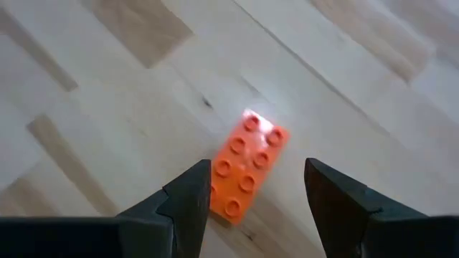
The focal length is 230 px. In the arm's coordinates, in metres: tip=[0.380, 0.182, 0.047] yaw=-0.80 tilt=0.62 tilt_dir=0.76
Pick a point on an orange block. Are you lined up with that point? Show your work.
Orange block: pixel (246, 166)
Spot straight below the gripper: (251, 173)
Gap right in the image: about -0.002 m
Gap up in the image: about 0.005 m
Image right, in the arm's axes = (cos(yaw), sin(yaw)) = (cos(-0.80), sin(-0.80)) = (0.697, -0.717)
Image up, in the arm's axes = (-sin(yaw), cos(yaw)) = (0.717, 0.697)
Move = gap right * image right + gap up * image up = -0.002 * (0.697, -0.717) + 0.005 * (0.717, 0.697) = (0.002, 0.005) m
New position = tip + move = (0.380, 0.182) + (0.002, 0.005) = (0.382, 0.187) m
Distance to move = sqrt(0.002^2 + 0.005^2) = 0.005 m
Lined up (within 0.02 m)? 0.005 < 0.02, so yes
